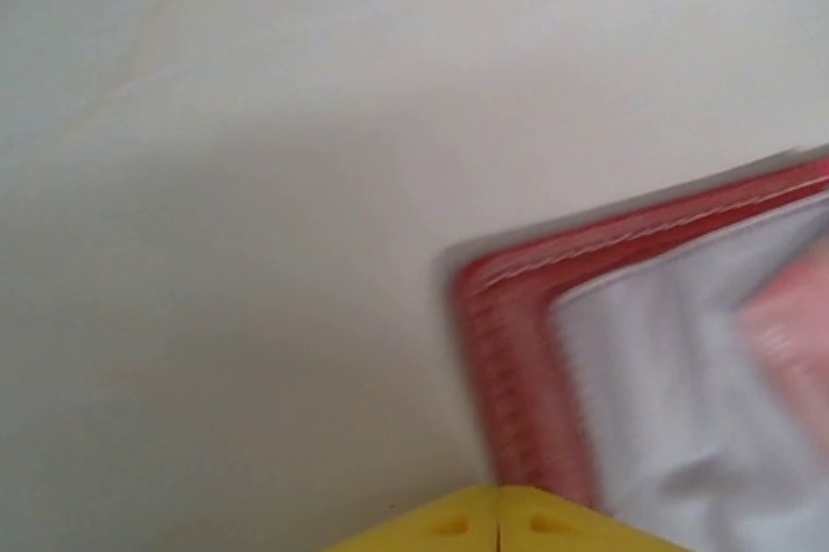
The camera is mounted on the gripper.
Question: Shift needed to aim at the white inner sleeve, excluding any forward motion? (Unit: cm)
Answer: right: 3.0 centimetres; up: 0.1 centimetres

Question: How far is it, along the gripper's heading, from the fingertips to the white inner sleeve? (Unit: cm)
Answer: 1.1 centimetres

